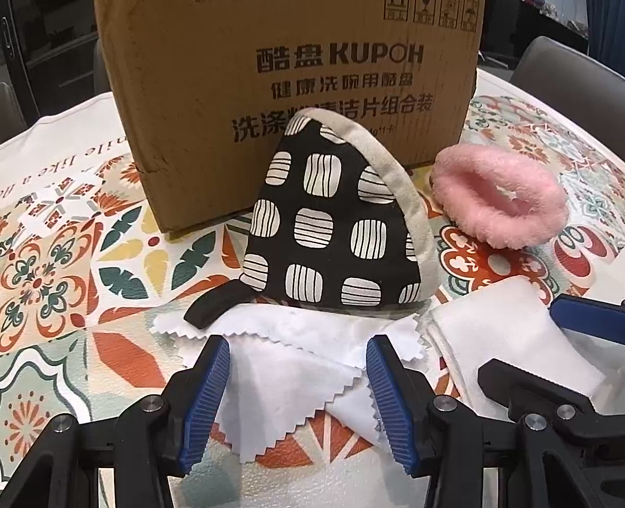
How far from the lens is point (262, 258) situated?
14.3cm

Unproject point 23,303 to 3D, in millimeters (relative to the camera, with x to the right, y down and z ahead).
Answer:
(-184, 31, 143)

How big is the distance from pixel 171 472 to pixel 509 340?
0.151 metres

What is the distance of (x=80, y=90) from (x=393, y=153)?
3351mm

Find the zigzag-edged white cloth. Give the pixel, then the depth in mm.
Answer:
(286, 386), 116 mm

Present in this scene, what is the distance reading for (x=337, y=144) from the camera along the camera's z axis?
0.131m

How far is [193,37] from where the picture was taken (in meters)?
0.108

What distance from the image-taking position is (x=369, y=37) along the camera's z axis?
0.463ft

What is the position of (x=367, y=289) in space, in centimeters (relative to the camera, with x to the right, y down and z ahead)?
(2.3, 1.5, 13.3)

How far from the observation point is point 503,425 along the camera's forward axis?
6.9 centimetres

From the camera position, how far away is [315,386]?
11.5 cm

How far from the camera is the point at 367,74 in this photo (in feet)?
0.518

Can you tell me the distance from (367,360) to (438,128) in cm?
17.6

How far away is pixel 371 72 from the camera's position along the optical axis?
0.518 feet

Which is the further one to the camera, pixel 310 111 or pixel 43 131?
pixel 43 131

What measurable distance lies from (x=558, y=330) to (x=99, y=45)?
75.0 centimetres

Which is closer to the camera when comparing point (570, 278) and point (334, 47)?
point (334, 47)

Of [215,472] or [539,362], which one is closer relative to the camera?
[215,472]
